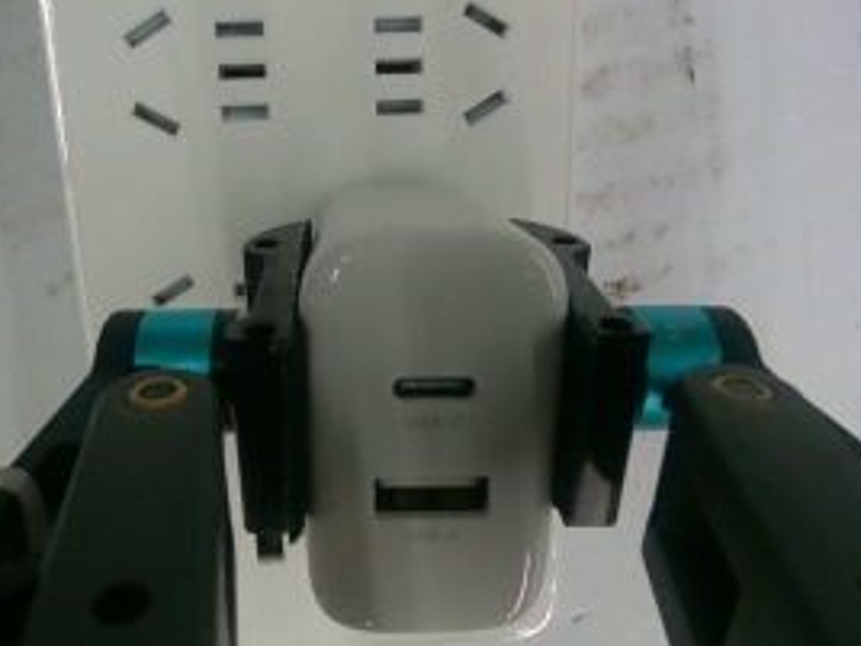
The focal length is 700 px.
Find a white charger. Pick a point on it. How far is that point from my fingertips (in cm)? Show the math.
Where the fingertips would meet: pixel (407, 361), depth ≈ 11.2 cm
White charger: pixel (428, 432), depth ≈ 7.6 cm
Forward = object depth - fingertip depth = 7.6 - 11.2 = -3.6 cm
Right of the fingertips ≈ 0.0 cm
Down from the fingertips ≈ 0.6 cm
Total distance = √(forward² + right² + down²) = √((-3.6)² + 0.0² + 0.6²) = 3.6 cm
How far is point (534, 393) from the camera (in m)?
0.079
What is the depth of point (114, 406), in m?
0.067
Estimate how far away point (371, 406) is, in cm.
7.6
